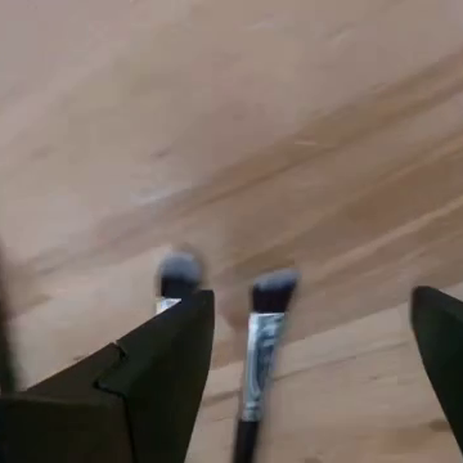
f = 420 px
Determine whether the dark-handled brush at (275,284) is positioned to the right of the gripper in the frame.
No
